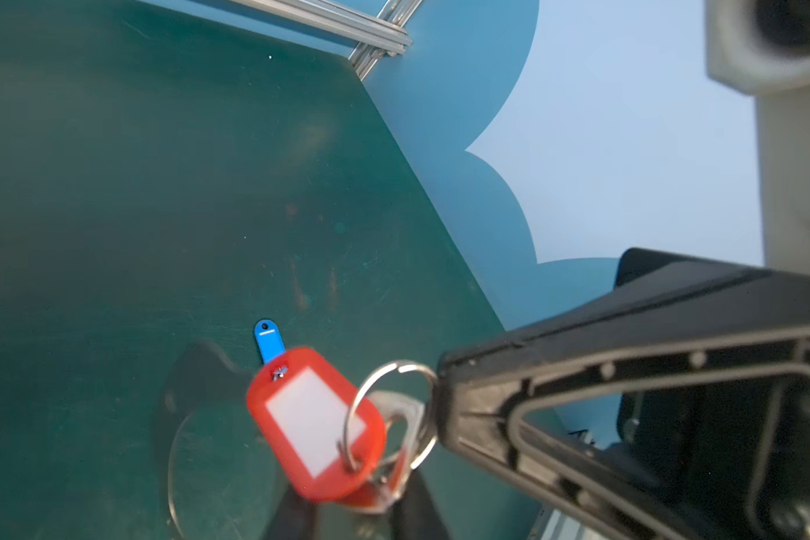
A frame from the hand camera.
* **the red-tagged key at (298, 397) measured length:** 4 cm
